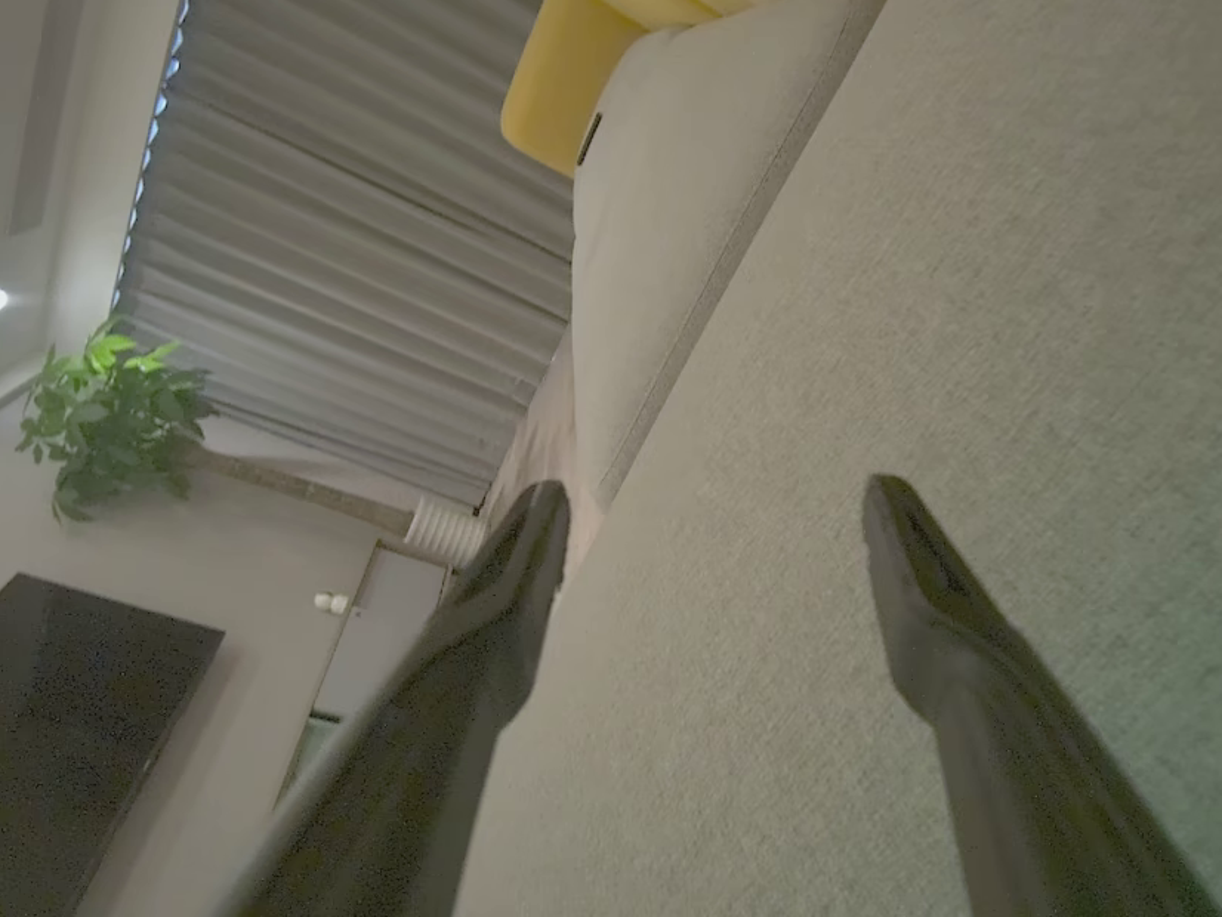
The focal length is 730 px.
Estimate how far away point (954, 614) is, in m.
0.079
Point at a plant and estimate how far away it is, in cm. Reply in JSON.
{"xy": [116, 408], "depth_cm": 299.1}
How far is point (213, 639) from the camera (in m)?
2.768
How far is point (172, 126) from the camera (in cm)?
330.8
